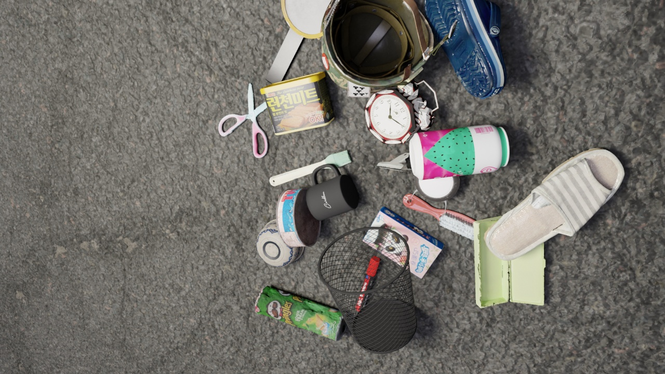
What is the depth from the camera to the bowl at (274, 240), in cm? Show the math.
Edge pixels: (262, 228), (294, 261)
Actual size across the view ≈ 11.0 cm
Apparent size = √((294 - 262)² + (261 - 228)²) = 46 px
Focal length ≈ 480 px
Distance = focal length × actual size / apparent size = 480 × 11.0 / 46 = 114.8 cm
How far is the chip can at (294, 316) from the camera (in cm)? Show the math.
Edge pixels: (257, 297), (344, 328)
Actual size across the view ≈ 22.6 cm
Apparent size = √((344 - 257)² + (328 - 297)²) = 92 px
Distance = focal length × actual size / apparent size = 480 × 22.6 / 92 = 117.9 cm
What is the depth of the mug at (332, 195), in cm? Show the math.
Edge pixels: (328, 164), (328, 218)
Actual size across the view ≈ 11.7 cm
Apparent size = 218 - 164 = 54 px
Distance = focal length × actual size / apparent size = 480 × 11.7 / 54 = 104.0 cm
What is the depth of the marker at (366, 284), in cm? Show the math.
Edge pixels: (376, 256), (358, 312)
Actual size across the view ≈ 13.5 cm
Apparent size = √((376 - 358)² + (312 - 256)²) = 59 px
Distance = focal length × actual size / apparent size = 480 × 13.5 / 59 = 109.8 cm
